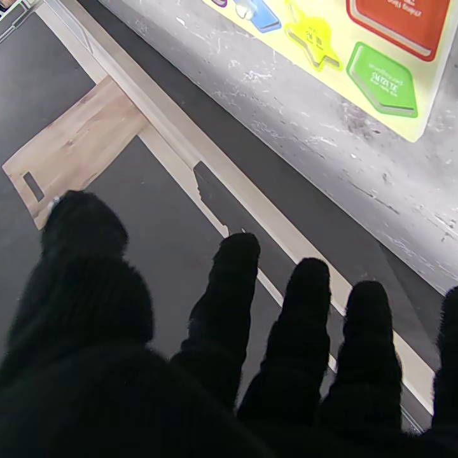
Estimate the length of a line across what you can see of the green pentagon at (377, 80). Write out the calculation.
Real size ≈ 4.4 cm
Opposite edges: (348, 64), (416, 103)
Size in pixels = √((416 − 348)² + (103 − 64)²) = 78 px
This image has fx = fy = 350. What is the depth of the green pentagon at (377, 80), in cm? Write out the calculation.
Distance = focal length × real size ÷ size in pixels = 350 × 4.4 ÷ 78 = 19.7 cm
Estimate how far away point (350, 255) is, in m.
0.476
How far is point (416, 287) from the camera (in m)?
0.415
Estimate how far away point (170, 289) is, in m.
0.518
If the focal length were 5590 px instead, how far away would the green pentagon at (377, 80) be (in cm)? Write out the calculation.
Distance = focal length × real size ÷ size in pixels = 5590 × 4.4 ÷ 78 = 315.3 cm
